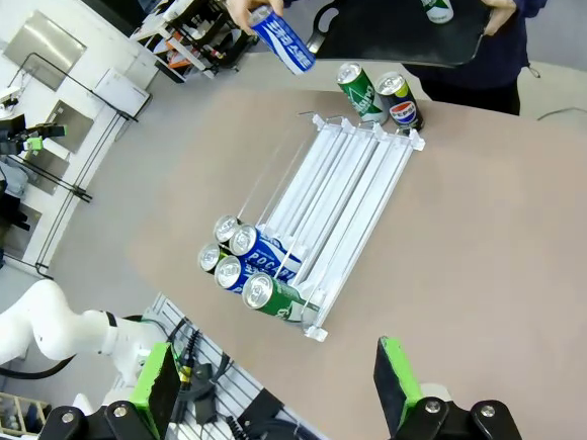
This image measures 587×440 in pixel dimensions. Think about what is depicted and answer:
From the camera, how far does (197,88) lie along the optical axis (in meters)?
3.193

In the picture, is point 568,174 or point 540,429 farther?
point 568,174

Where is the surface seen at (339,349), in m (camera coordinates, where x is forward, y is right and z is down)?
(0.542, 0.072, 0.199)

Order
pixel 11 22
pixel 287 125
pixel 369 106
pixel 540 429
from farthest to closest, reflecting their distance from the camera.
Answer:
pixel 11 22 > pixel 287 125 > pixel 369 106 > pixel 540 429

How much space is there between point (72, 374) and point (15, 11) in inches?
151.92

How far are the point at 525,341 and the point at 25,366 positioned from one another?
16.357 ft

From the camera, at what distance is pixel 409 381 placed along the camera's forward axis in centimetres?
10.3

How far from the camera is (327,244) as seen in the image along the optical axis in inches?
24.67

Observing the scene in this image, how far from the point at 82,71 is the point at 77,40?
381 mm

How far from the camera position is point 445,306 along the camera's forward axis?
18.91 inches

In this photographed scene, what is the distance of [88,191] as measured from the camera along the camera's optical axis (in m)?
3.863

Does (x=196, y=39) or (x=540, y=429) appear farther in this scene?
(x=196, y=39)

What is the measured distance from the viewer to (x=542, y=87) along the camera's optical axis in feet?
4.587

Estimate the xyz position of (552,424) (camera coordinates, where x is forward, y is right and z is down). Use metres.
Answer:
(0.327, 0.328, 0.252)

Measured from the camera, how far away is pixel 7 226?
340.7 centimetres

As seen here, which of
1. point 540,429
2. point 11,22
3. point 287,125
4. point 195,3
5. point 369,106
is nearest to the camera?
point 540,429

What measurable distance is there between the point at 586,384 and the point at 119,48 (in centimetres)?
476.6

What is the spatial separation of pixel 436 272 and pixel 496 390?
19.3 cm

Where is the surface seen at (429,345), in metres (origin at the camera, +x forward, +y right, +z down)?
(0.470, 0.191, 0.173)

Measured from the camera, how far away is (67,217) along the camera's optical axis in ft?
12.845

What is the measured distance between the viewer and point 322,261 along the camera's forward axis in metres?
0.616

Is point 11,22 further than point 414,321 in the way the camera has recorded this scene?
Yes

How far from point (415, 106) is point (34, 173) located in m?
4.340
